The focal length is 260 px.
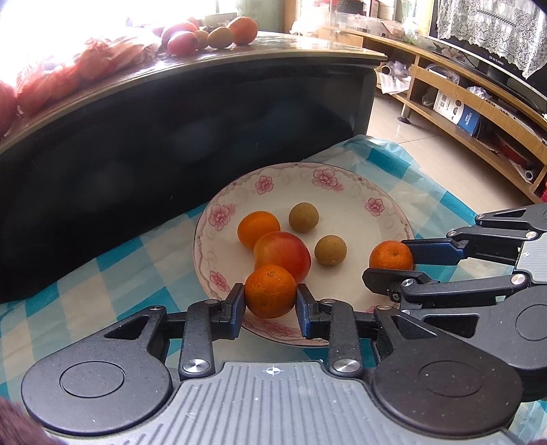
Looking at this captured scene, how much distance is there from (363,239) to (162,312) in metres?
0.17

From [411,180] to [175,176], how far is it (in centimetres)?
25.3

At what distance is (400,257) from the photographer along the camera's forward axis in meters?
0.15

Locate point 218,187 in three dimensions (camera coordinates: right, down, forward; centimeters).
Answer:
(-5.5, -4.5, 25.5)

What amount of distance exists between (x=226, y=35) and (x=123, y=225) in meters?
0.21

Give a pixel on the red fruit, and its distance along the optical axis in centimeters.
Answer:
(282, 252), 15.9 centimeters

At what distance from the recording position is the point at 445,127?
777mm

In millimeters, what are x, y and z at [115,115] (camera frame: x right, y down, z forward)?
(-120, -89, 154)

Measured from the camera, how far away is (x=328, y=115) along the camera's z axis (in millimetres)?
270

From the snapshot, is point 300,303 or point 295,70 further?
point 295,70

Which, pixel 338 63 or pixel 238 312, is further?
pixel 338 63

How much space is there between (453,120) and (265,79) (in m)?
1.02

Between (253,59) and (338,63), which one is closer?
(253,59)

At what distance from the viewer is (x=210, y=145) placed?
0.22 m

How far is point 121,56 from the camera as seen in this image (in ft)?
0.56

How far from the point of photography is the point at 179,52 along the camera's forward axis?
0.19 m

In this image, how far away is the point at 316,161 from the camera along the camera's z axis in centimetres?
29.2

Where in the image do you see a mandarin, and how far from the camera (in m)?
(270, 290), 0.129 m

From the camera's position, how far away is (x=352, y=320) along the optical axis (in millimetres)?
88
